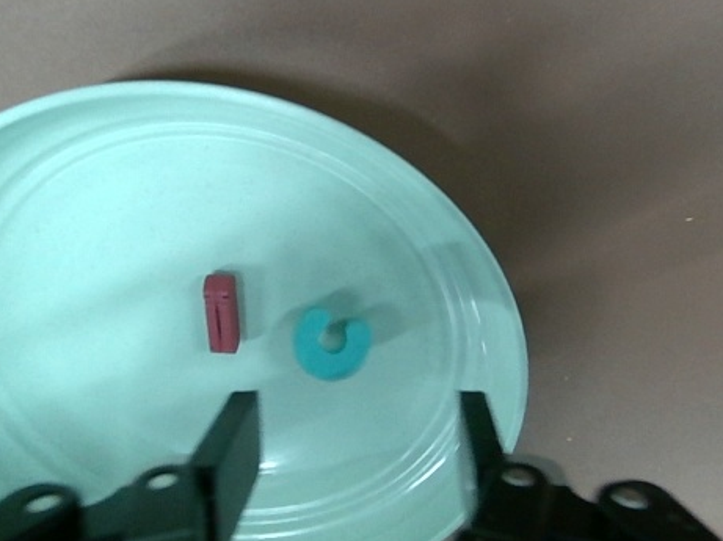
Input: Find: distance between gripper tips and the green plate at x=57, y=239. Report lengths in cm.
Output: 10.7
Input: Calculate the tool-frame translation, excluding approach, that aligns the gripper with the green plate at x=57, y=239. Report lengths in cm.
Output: left 9.3 / up 4.6
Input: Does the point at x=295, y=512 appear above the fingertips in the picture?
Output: no
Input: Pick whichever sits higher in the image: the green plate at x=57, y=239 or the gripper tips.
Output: the green plate at x=57, y=239
